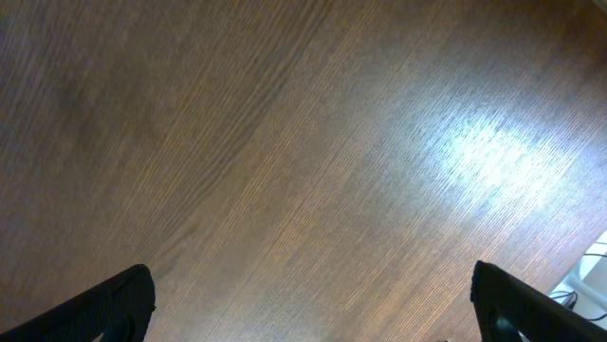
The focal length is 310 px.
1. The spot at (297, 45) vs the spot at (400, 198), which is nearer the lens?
Of the two, the spot at (297, 45) and the spot at (400, 198), the one nearest the camera is the spot at (297, 45).
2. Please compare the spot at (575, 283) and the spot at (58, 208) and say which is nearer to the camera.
Out of the spot at (575, 283) and the spot at (58, 208), closest to the camera is the spot at (58, 208).
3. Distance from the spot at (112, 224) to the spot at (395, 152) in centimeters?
Measured point to point, the spot at (395, 152) and the spot at (112, 224) are 28.9 centimetres apart.
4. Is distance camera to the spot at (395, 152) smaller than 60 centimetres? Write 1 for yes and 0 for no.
1
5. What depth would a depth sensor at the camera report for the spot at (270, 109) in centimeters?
The distance between the lens and the spot at (270, 109) is 28.3 centimetres.
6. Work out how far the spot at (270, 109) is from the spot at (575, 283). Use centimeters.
The vector from the spot at (270, 109) to the spot at (575, 283) has a length of 39.4 centimetres.
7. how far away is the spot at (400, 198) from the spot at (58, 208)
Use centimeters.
Straight-line distance, the spot at (58, 208) to the spot at (400, 198): 33.8 centimetres.
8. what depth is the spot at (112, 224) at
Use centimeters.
From the lens, the spot at (112, 224) is about 30.4 centimetres away.
